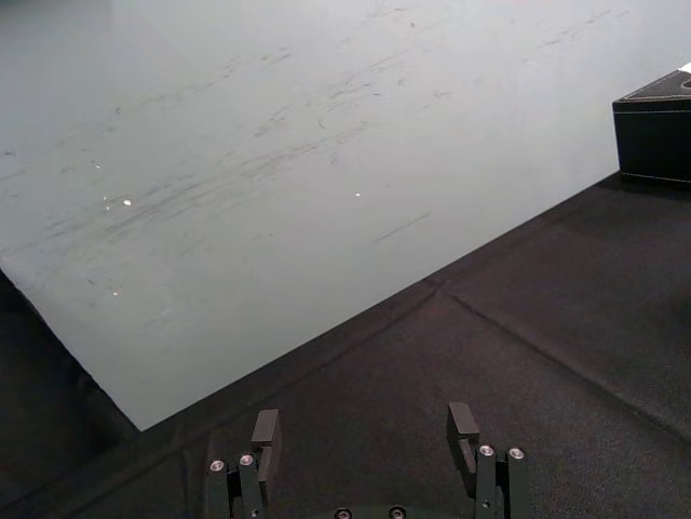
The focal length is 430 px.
the spot at pixel (121, 306) observed depth - 64.7 centimetres.
the spot at pixel (271, 176) depth value - 64.2 centimetres.
measured depth of the spot at pixel (95, 208) - 61.2 centimetres.
the spot at pixel (185, 133) camera depth - 60.7 centimetres.
